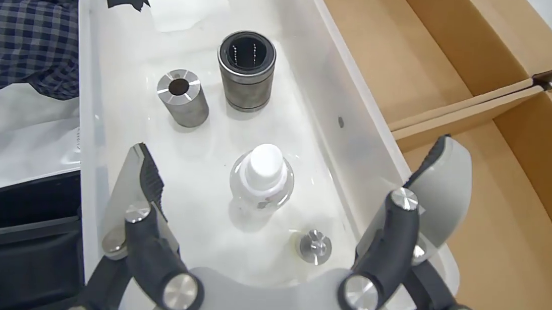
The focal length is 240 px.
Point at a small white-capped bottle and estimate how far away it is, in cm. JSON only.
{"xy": [262, 180], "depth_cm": 11.3}
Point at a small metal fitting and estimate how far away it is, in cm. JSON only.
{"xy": [313, 244], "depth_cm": 21.9}
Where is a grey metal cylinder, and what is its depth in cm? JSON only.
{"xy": [181, 98], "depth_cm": 21.2}
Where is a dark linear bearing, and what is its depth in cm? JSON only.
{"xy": [245, 70], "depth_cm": 20.5}
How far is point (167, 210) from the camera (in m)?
0.219
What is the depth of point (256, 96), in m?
0.236
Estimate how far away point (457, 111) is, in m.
0.211
